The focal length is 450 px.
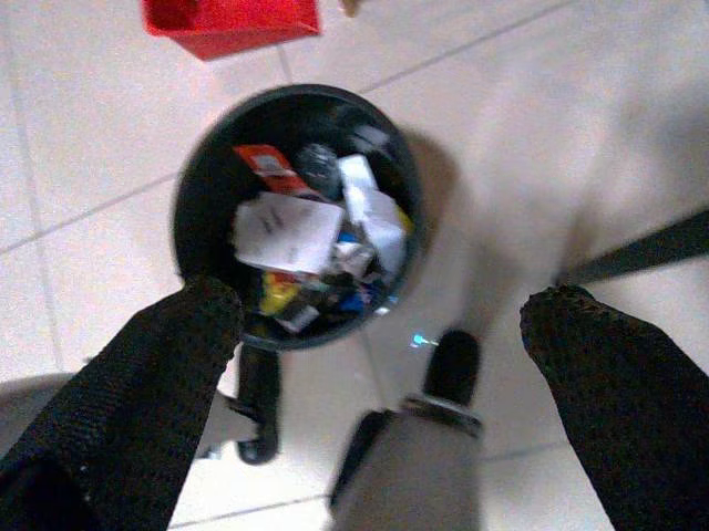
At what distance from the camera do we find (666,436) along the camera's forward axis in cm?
6.3

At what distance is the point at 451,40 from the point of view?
0.61 meters

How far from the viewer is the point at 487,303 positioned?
0.58 m

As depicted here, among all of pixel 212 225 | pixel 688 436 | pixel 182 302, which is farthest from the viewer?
pixel 212 225

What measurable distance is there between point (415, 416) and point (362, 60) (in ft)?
1.73

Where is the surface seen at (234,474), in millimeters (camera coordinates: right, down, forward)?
(-174, 309, 646)

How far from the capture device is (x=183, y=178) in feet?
1.53

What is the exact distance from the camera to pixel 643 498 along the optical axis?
0.07 metres

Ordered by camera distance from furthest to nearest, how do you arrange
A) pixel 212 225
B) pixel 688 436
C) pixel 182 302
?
pixel 212 225 > pixel 182 302 > pixel 688 436

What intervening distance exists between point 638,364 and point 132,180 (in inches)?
31.29

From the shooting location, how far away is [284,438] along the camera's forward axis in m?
0.63

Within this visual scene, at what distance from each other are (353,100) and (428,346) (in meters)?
0.33

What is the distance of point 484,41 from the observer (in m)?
0.60

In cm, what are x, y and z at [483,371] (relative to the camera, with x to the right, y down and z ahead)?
(16.4, 14.2, 57.4)

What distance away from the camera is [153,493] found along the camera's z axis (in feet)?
0.22

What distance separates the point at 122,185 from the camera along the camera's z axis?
0.74 m

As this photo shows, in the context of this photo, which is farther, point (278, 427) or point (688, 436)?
point (278, 427)

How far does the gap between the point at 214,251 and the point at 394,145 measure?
23.7cm

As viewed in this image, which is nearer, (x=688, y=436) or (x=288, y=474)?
(x=688, y=436)

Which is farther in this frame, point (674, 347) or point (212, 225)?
point (212, 225)

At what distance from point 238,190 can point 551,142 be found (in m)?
0.40

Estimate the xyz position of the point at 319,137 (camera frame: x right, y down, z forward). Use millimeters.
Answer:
(-41, -141, 515)

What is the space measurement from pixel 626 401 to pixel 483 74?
604 mm
